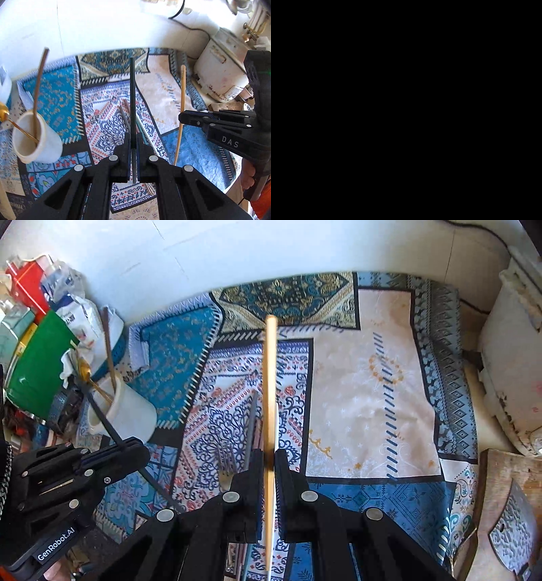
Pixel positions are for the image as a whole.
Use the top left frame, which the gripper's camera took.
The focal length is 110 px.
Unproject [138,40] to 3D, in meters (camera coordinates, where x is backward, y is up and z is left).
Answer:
(-0.316, 0.226, -0.012)

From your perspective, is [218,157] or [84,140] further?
[218,157]

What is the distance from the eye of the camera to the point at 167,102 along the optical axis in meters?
0.33

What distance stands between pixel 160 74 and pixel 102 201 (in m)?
0.41

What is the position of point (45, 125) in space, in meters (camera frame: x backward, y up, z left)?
(-0.141, -0.027, 0.150)

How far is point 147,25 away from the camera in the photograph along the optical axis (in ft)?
0.90

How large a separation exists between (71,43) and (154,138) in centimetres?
34.8

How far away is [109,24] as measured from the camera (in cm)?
23.7

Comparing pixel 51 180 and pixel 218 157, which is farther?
pixel 218 157

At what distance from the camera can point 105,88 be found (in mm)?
307

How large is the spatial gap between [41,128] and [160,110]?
28.5 cm

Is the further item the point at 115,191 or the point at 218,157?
the point at 218,157

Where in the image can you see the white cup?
[51, 145]

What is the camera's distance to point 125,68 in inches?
14.62

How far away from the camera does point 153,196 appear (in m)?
0.19

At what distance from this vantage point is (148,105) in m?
0.31

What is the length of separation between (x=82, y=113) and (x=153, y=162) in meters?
0.24

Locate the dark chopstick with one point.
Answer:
[132,100]

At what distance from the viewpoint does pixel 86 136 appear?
0.23 meters
